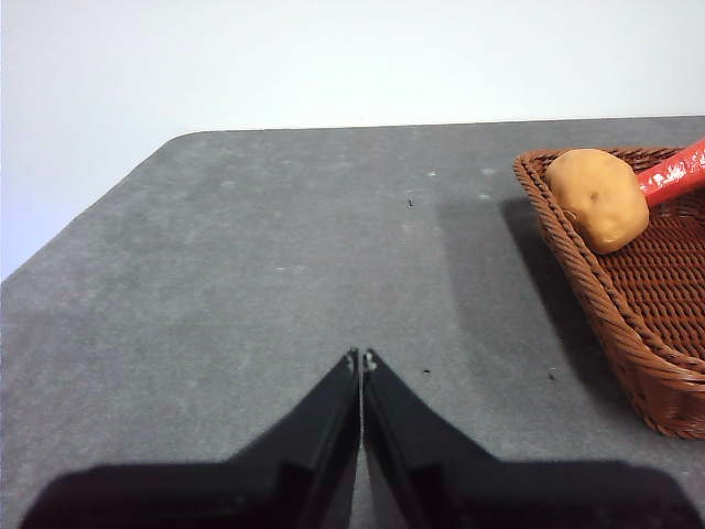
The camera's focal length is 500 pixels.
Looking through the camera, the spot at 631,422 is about 0.263 meters away.
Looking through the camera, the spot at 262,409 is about 0.279 meters away.
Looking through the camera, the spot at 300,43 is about 0.687 meters away.
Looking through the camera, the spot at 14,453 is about 0.260 meters away.
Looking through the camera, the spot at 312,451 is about 0.081 meters away.
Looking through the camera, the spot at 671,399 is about 0.225 meters away.
